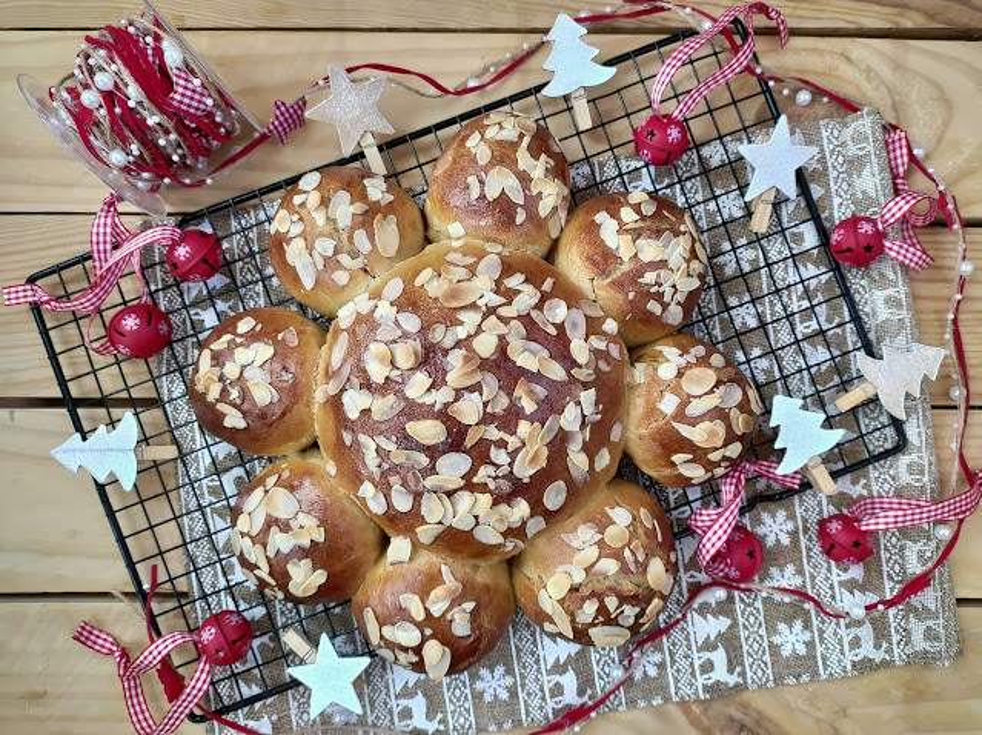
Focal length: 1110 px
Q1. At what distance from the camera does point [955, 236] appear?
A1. 62.5 centimetres.

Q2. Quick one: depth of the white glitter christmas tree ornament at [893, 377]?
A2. 58.1 centimetres.

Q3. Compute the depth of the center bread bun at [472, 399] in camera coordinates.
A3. 51.6 centimetres.

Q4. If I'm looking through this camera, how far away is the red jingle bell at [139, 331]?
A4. 59.0 centimetres.

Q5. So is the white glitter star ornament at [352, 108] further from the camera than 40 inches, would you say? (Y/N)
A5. N.

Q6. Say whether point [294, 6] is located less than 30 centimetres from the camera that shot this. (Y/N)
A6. N.

